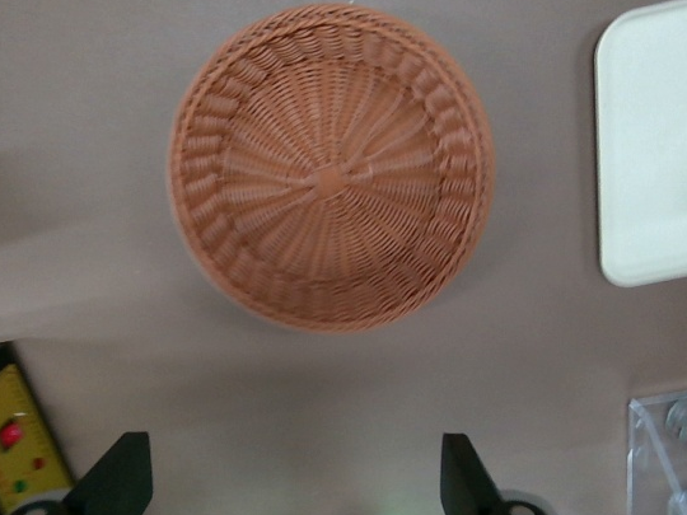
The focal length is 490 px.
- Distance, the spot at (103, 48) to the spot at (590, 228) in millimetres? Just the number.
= 510
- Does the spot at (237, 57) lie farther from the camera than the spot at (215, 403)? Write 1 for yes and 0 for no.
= 0
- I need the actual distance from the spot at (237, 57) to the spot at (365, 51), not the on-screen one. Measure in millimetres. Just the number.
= 111
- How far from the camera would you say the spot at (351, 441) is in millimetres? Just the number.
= 599
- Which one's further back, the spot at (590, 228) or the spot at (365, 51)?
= spot at (590, 228)
